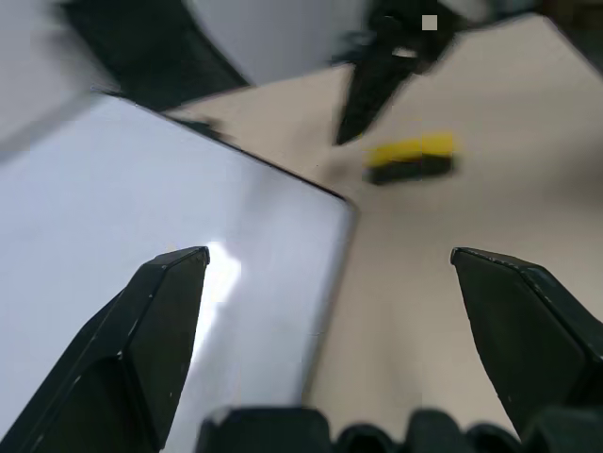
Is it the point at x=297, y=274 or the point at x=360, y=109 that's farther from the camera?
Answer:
The point at x=360, y=109.
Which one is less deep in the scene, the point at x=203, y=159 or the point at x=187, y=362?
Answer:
The point at x=187, y=362.
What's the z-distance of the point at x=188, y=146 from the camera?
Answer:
25.5cm.
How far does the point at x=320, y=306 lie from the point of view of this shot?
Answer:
20.8cm.
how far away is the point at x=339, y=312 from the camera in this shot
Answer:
20.8cm.
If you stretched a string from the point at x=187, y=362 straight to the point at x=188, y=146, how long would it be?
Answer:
19.8cm.
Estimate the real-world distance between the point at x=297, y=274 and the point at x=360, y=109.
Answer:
13.1cm.
